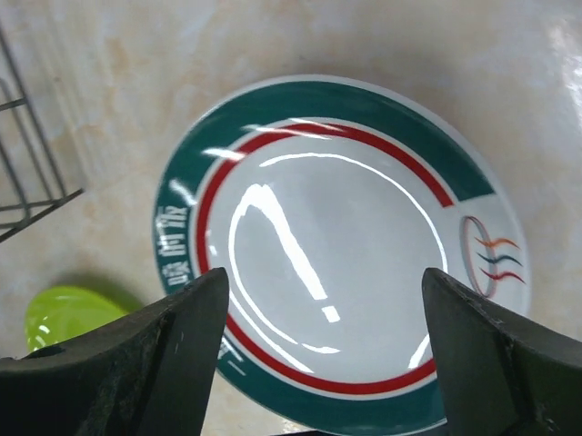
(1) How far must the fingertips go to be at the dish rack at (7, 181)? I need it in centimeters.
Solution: Right now, the dish rack at (7, 181) is 29.0 centimeters from the gripper tips.
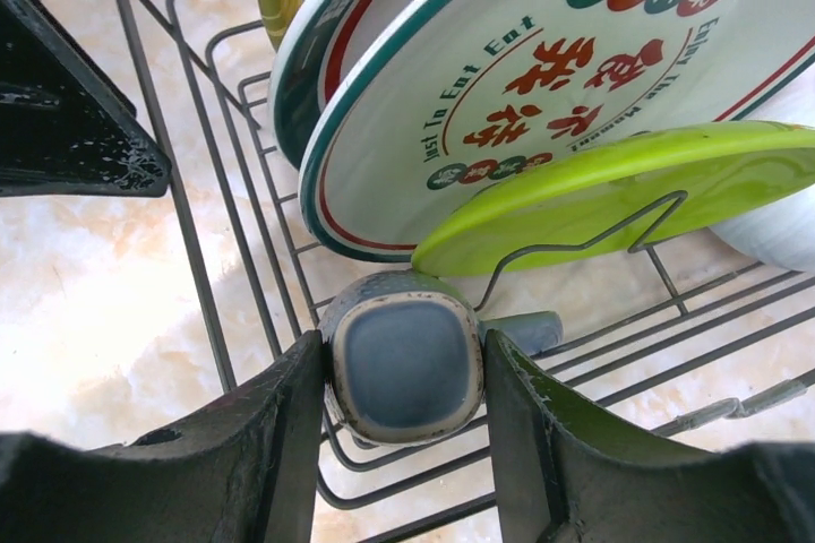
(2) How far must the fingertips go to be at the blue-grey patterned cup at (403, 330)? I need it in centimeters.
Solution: Right now, the blue-grey patterned cup at (403, 330) is 1.3 centimeters from the gripper tips.
